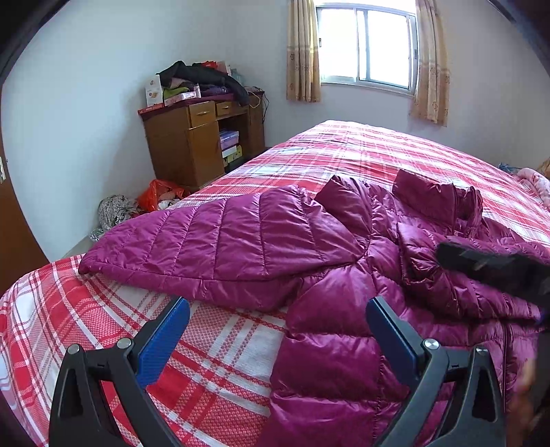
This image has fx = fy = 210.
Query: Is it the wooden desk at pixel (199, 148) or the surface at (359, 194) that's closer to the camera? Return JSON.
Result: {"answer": "surface at (359, 194)"}
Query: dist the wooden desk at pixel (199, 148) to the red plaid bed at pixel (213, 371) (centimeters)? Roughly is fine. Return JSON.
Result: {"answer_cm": 161}
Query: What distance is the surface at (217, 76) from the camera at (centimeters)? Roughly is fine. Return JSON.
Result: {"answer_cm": 142}
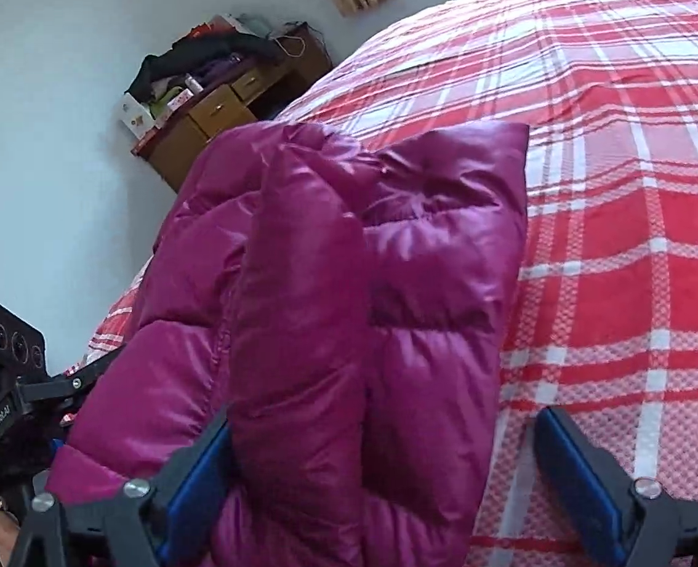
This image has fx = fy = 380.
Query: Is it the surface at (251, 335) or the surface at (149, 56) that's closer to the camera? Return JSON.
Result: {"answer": "surface at (251, 335)"}
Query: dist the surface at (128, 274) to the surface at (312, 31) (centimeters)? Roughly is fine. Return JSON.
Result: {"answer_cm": 193}
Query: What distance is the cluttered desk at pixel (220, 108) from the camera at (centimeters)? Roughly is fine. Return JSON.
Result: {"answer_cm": 169}
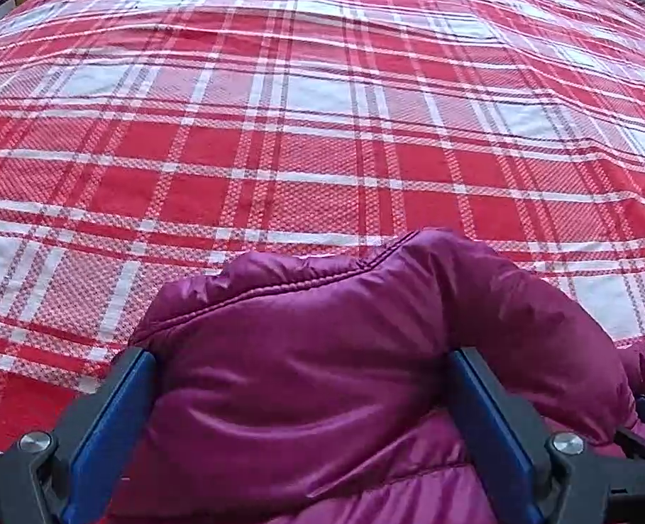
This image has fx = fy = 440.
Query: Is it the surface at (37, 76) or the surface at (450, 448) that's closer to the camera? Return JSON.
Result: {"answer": "surface at (450, 448)"}
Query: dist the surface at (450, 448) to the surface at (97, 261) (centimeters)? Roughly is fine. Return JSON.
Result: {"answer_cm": 18}
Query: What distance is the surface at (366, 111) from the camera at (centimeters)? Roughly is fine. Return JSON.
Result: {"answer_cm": 30}
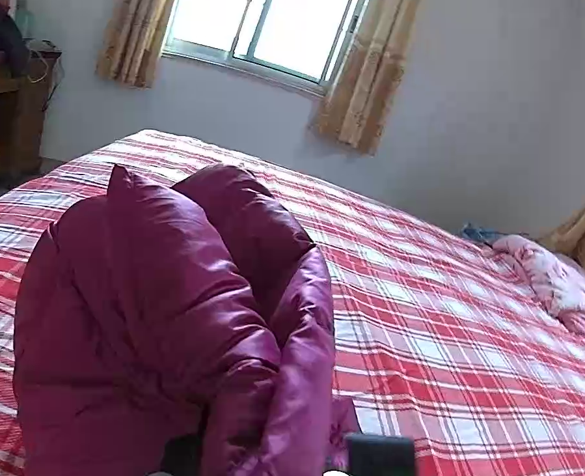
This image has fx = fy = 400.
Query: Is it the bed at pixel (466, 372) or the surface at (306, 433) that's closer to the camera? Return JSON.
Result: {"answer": "surface at (306, 433)"}
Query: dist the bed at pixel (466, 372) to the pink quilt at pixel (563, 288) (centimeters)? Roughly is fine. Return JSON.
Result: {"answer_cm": 90}
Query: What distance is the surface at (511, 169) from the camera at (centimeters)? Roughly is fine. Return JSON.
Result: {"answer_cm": 239}
